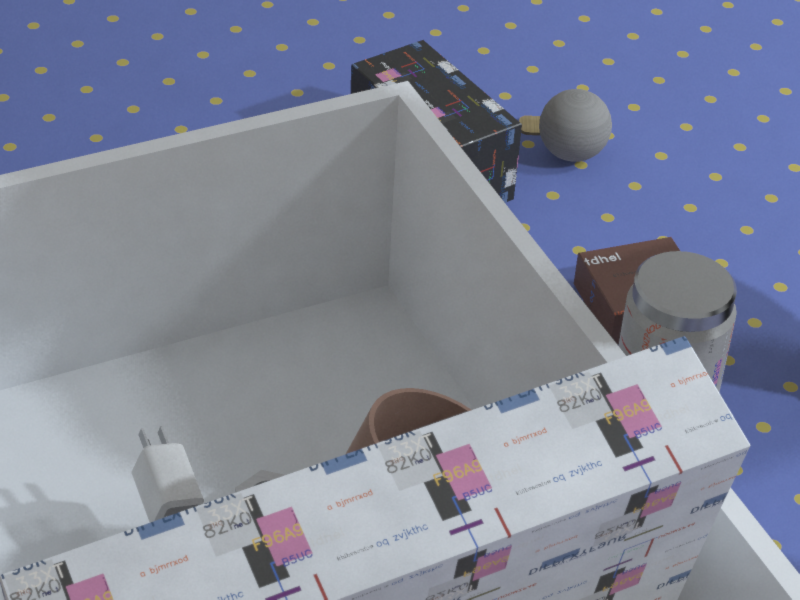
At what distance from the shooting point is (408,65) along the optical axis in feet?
4.73

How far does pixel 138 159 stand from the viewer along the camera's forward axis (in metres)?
1.18

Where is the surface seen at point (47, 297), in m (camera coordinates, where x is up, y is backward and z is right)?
(0.002, -1.222, -0.230)

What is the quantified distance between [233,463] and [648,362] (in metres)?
0.45

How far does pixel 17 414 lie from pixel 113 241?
13.4 centimetres

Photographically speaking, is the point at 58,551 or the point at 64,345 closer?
the point at 58,551

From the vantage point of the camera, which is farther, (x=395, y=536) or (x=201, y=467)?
(x=201, y=467)

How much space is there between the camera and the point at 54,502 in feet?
3.88

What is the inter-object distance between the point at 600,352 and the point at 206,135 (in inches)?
12.03

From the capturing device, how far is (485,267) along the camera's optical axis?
1.18m

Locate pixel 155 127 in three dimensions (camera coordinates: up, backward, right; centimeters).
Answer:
(13.7, -148.9, -19.4)

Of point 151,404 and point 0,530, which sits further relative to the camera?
point 151,404

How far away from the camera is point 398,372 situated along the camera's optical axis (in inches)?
50.64

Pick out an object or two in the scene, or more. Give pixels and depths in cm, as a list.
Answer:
- ball (575, 125): 144.1 cm

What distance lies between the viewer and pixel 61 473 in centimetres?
120.2

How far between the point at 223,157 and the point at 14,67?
0.40 m

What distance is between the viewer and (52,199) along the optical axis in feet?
3.85

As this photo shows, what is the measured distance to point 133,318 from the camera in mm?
1267
